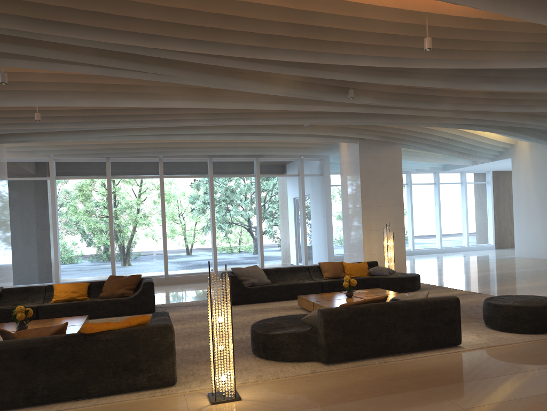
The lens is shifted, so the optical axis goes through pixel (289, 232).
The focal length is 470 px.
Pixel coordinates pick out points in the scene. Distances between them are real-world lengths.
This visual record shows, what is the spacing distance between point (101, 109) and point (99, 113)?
7 centimetres

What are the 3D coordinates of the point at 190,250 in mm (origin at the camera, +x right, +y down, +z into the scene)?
(-2835, 494, 13573)

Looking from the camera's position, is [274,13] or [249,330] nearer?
[274,13]

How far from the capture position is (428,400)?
384 cm

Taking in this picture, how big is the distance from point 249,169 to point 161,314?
31.1ft

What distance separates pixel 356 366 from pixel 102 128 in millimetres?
7000

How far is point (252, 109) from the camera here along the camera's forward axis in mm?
9071

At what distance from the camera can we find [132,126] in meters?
9.04

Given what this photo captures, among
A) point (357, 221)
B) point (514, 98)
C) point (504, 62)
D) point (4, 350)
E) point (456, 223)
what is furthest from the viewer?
point (456, 223)

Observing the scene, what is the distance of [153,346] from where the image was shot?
14.2 feet

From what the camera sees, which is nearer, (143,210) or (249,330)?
(249,330)

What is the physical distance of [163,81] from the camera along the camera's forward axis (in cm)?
645

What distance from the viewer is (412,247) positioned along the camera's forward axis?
19.9 m

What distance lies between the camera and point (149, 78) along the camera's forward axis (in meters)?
6.36

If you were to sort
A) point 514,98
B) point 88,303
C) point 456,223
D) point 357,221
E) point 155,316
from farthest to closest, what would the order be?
point 456,223 > point 357,221 > point 514,98 > point 88,303 > point 155,316

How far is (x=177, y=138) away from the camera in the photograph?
10580 millimetres

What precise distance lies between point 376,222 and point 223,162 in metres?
4.81

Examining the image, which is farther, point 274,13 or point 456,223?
point 456,223

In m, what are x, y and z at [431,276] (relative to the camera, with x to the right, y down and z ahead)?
(3.63, 1.12, 12.11)

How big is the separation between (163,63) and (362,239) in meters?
7.48

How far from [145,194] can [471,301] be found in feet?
29.6

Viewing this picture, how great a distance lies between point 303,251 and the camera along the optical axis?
1451cm

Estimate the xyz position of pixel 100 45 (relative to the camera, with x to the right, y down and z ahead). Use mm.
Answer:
(-2080, -2048, 5193)
